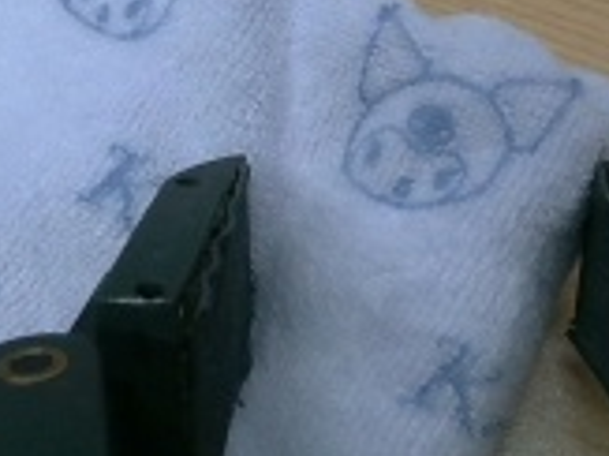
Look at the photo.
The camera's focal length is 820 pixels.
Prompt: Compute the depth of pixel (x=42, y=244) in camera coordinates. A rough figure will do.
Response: 0.09 meters

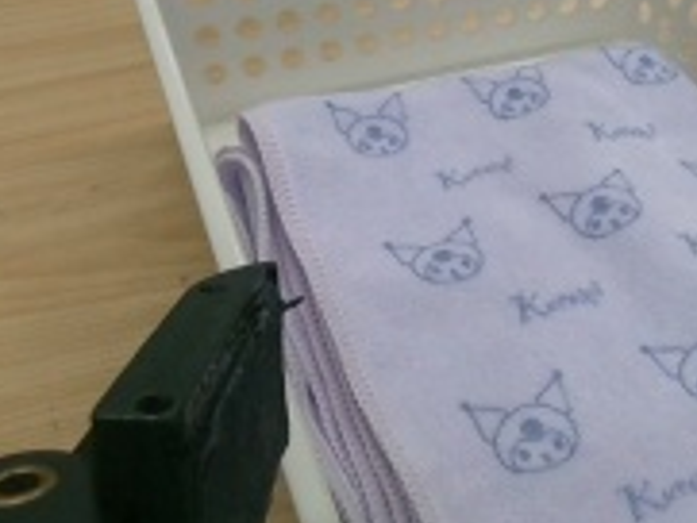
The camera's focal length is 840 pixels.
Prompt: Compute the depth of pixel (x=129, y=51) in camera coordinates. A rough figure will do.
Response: 0.37 meters

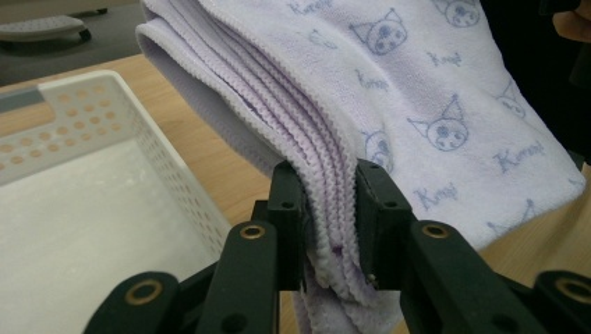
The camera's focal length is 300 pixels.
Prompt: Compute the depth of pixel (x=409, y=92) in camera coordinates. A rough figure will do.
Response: 0.15 meters

